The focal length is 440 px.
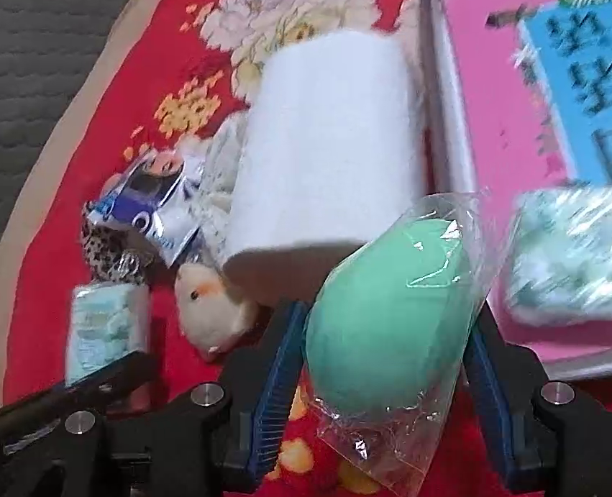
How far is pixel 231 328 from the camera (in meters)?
0.226

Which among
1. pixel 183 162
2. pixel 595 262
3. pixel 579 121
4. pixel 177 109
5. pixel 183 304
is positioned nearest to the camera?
pixel 595 262

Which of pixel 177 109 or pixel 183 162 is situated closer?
pixel 183 162

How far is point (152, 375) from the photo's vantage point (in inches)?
9.38

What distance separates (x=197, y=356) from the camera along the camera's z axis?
0.260m

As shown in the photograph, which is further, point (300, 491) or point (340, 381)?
point (300, 491)

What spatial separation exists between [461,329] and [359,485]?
12.2cm

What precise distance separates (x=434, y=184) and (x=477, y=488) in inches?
5.41

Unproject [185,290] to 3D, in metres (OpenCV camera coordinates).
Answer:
(-0.068, 0.024, 0.240)

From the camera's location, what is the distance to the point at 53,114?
0.708m

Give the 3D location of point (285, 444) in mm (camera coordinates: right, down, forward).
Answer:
(-13, 97, 205)

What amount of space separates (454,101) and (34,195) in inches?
23.57

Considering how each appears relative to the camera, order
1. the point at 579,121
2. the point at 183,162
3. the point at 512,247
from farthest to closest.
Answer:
the point at 183,162, the point at 579,121, the point at 512,247

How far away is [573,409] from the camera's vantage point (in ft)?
0.217

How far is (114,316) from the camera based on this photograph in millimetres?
241

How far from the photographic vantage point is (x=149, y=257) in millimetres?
297

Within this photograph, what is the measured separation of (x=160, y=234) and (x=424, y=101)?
170 mm

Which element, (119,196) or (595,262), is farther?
(119,196)

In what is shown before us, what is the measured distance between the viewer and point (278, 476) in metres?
0.202

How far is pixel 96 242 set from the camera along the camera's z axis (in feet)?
1.045

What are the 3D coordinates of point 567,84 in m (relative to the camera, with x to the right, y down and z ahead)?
(0.140, -0.088, 0.198)

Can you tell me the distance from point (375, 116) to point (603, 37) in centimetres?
16.0

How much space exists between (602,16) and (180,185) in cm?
28.7
